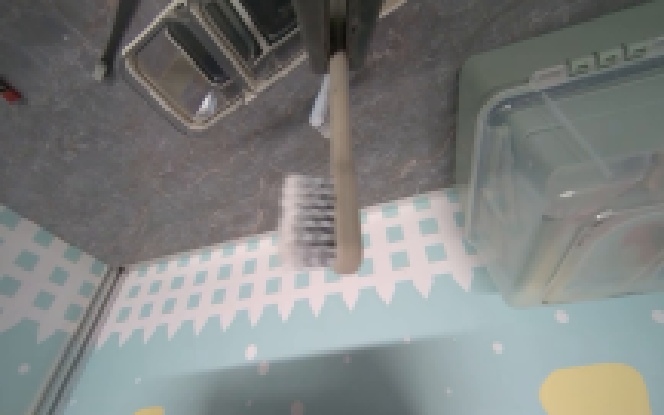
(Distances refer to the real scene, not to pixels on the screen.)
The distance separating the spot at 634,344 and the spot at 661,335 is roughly 30 mm.
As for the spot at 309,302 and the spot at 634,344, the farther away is the spot at 309,302.
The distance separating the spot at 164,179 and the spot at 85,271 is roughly 387 mm.
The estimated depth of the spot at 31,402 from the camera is 507 mm.
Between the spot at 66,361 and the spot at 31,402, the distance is 68 mm.
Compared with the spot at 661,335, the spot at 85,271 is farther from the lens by 335 mm.
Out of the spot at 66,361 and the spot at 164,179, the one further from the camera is the spot at 66,361.
